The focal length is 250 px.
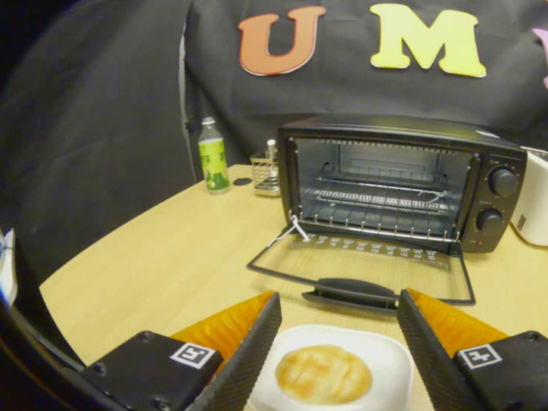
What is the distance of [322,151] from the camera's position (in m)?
0.440

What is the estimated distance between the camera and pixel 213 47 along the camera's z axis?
2.337 ft

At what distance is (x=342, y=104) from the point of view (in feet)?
2.066

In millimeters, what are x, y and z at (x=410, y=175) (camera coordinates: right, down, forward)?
(276, -73, 448)

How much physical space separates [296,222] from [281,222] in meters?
0.121

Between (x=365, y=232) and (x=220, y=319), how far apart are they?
0.950 ft

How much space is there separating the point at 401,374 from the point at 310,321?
117mm

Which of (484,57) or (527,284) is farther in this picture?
(484,57)

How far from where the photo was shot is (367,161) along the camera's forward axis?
481mm

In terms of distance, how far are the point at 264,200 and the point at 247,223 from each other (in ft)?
0.335

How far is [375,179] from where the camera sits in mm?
464

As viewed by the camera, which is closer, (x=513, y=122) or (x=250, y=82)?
(x=513, y=122)

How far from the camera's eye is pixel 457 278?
0.245 m

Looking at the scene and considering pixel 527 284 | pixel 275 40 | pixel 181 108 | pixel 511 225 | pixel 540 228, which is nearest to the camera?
pixel 527 284

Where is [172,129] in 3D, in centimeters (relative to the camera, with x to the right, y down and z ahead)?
(-40.6, -32.0, 84.8)

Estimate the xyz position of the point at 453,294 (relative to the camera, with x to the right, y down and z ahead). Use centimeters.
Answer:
(20.7, 12.8, 22.1)

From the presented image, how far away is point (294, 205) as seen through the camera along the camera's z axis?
376 mm

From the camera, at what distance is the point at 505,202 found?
0.692ft

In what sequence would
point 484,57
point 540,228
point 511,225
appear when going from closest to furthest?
1. point 540,228
2. point 511,225
3. point 484,57

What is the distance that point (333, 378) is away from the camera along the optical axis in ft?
0.493

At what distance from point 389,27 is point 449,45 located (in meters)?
0.189

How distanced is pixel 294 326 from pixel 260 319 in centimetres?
14.5

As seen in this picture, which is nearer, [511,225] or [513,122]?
[511,225]
